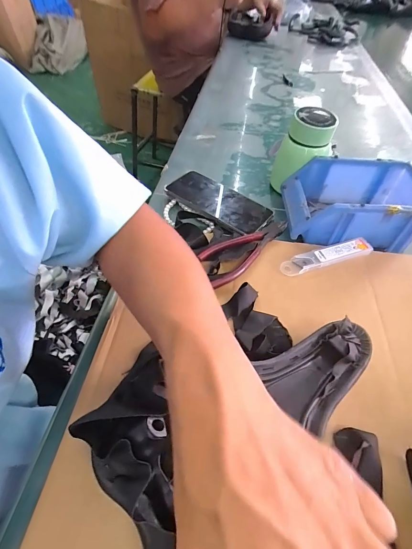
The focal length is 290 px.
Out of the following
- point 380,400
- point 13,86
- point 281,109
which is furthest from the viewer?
point 281,109

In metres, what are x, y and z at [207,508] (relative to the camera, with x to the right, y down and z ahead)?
(0.001, 0.093, 0.114)

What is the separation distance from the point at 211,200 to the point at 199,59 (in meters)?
1.164

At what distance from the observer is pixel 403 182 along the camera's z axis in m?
0.437

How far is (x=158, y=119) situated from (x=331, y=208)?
1899 millimetres

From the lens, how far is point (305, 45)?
52.74 inches

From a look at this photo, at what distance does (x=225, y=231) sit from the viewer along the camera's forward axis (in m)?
0.406

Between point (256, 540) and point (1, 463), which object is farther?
point (1, 463)

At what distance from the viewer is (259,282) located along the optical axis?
34.2cm

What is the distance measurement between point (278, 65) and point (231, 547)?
4.079 feet

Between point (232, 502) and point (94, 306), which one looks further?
point (94, 306)

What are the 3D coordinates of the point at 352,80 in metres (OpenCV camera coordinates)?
(0.490, -0.650, 0.958)

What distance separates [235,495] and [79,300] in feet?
3.566

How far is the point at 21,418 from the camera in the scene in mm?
346

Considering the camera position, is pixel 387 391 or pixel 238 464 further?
pixel 387 391

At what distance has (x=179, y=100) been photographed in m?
1.481

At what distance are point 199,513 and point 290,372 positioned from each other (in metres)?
0.149

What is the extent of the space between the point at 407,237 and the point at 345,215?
0.104 m

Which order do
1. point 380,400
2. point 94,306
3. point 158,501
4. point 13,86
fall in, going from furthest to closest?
point 94,306 > point 380,400 > point 158,501 > point 13,86

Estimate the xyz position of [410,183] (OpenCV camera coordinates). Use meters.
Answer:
(0.311, -0.139, 0.435)

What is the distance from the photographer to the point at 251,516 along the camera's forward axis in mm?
110

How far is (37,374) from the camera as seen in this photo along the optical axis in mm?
394

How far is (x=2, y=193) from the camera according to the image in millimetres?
170
